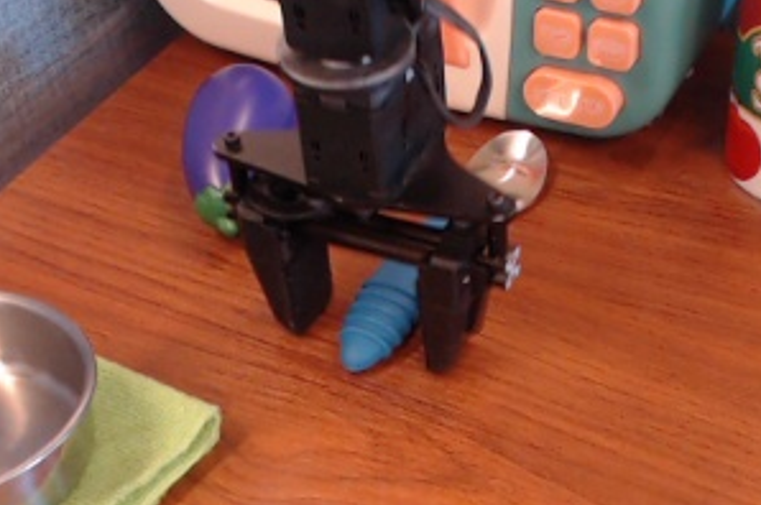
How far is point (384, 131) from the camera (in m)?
0.45
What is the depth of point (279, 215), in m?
0.50
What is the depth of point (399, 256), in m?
0.49
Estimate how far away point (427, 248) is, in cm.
48.5
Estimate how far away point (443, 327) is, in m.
0.49
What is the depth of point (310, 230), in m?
0.50
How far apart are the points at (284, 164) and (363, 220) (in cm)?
3.0
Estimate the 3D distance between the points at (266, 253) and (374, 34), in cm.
9.9
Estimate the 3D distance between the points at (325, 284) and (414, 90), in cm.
9.7
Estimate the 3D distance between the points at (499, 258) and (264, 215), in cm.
7.8
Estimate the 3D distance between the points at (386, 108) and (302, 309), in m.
0.10
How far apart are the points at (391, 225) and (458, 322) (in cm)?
3.7
